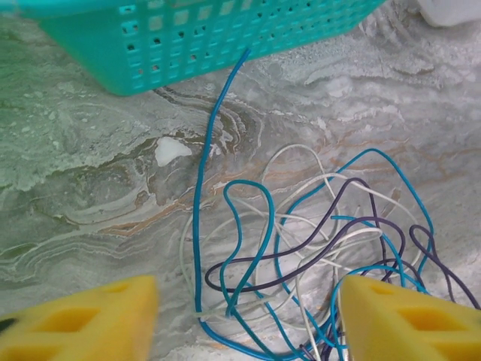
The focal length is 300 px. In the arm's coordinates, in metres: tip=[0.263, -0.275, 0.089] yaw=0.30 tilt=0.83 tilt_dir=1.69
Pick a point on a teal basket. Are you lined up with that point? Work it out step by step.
Teal basket: at (139, 45)
Where the gripper would land if lowered straight down: (223, 292)
Error right in the picture ≈ -0.047 m
Error up in the picture ≈ 0.101 m
Picture right, in the arm's axes = (cos(yaw), sin(yaw)) = (cos(0.30), sin(0.30)) = (0.955, 0.296)
Picture up, in the arm's axes = (-sin(yaw), cos(yaw)) = (-0.296, 0.955)
Move = error right × picture right + error up × picture up = -0.047 × (0.955, 0.296) + 0.101 × (-0.296, 0.955) = (-0.075, 0.083) m
New position = tip + move = (0.263, -0.275) + (-0.075, 0.083) = (0.188, -0.192) m
Length of the move = √((-0.075)² + 0.083²) = 0.112 m
Lined up (within 0.02 m)? 0.112 ≥ 0.02, so no
